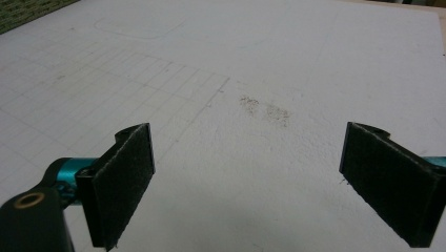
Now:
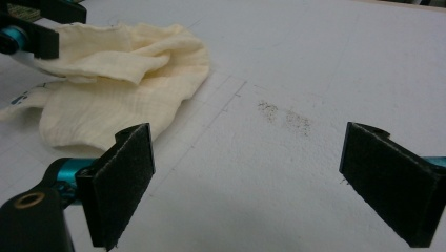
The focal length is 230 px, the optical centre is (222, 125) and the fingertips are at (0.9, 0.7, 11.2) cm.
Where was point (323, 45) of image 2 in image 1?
[303, 42]
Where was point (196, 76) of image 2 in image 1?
[181, 74]
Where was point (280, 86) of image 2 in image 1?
[261, 81]
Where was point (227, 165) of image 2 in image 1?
[210, 156]
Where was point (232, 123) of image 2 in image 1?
[216, 117]
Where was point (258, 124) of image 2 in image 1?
[240, 117]
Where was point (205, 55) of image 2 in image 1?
[190, 54]
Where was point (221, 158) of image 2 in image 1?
[204, 150]
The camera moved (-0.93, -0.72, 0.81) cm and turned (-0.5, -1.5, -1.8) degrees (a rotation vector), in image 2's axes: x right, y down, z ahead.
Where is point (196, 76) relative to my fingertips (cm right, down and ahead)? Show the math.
Same point in image 1: (181, 74)
Lens distortion: small
Without the rotation = (181, 74) rotated by (0.5, 1.5, 1.8) degrees = (189, 71)
Disparity in x = 189 - 196 = -7 px, too small to triangulate
Estimated depth ≈ 22.9 cm
Right of the camera ≈ -2.7 cm
Down from the camera ≈ -5.0 cm
Offset = (right, down, depth) - fingertips = (-2.7, -5.0, 22.9) - (0.9, 0.7, 11.2) = (-3.6, -5.7, 11.7) cm
Between the fingers? no
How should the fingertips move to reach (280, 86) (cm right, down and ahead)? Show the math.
Same point in image 1: (261, 81)
Lens distortion: small
Without the rotation = (261, 81) rotated by (0.5, 1.5, 1.8) degrees = (269, 80)
Disparity in x = 269 - 280 = -11 px
Pixels from centre = 269 - 222 = 47 px
Depth = (focal length · move right - pixels from centre · move ahead) / disparity = (230 · (-0.93) - 47 · 0.81) / (-11) = (-213.9 - 38.07) / (-11) = -251.97 / (-11) = 22.9 cm
Right of the camera = (x - centre x) · depth / focal length = (280 - 222) · 22.9 / 230 = 5.8 cm
Down from the camera = (y - centre y) · depth / focal length = (86 - 125) · 22.9 / 230 = -3.9 cm
Offset = (right, down, depth) - fingertips = (5.8, -3.9, 22.9) - (0.9, 0.7, 11.2) = (4.9, -4.6, 11.7) cm
Between the fingers? no
